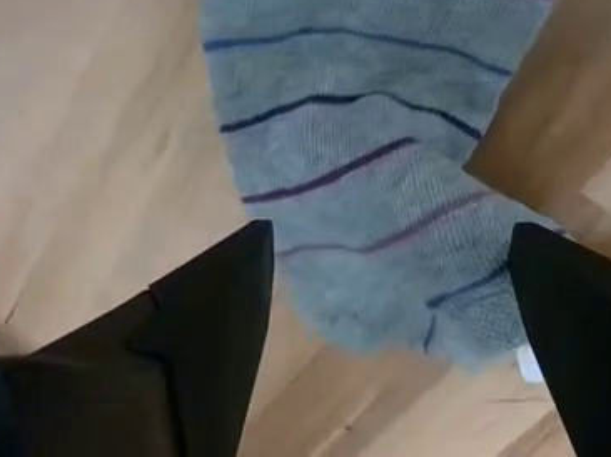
**Question:** would 5cm of forward travel leave the gripper short of the grey striped sock seen at (364,142)
**Answer:** no

**Question:** What horizontal-and-vertical displacement aligns the gripper with the grey striped sock seen at (364,142)? Answer in a sentence.
**Answer:** Translate 0.5cm left and 1.5cm up.

